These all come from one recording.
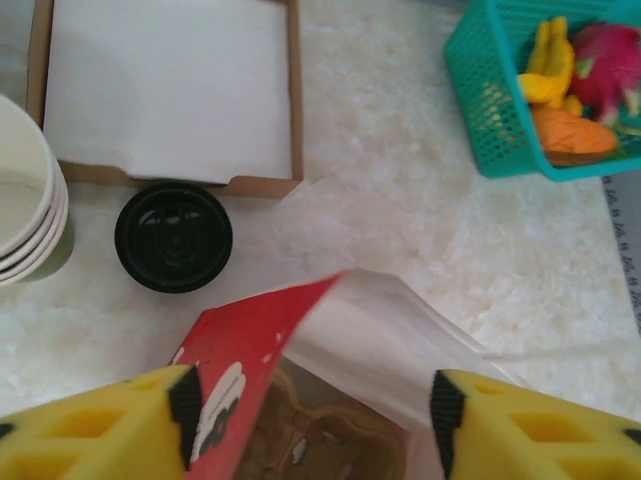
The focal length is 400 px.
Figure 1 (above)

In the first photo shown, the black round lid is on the left.
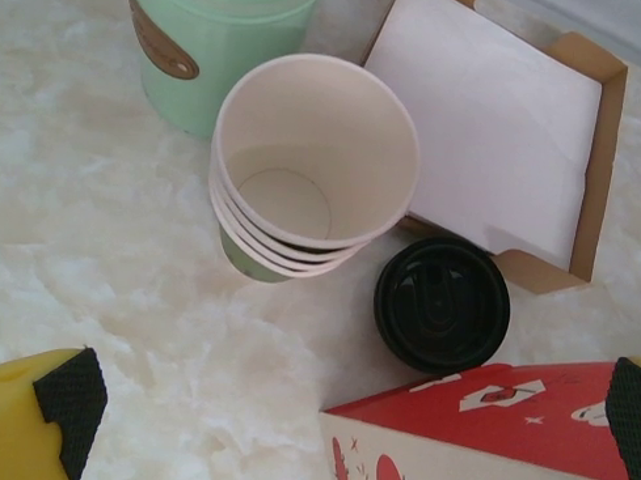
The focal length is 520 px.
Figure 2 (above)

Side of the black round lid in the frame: right.
